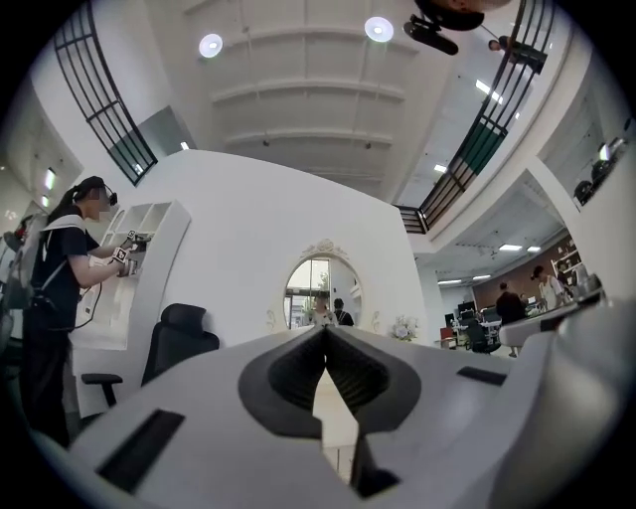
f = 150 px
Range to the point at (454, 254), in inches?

117.1 in

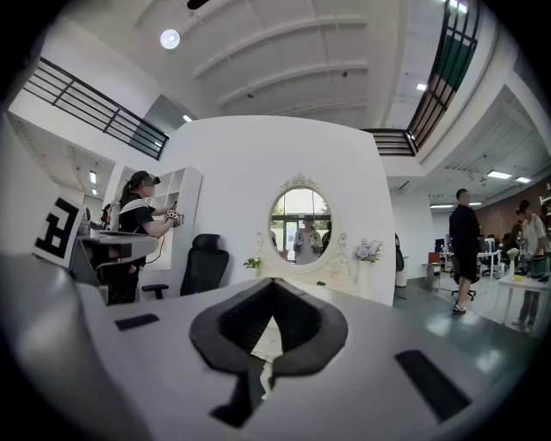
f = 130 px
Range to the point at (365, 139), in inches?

35.2 in

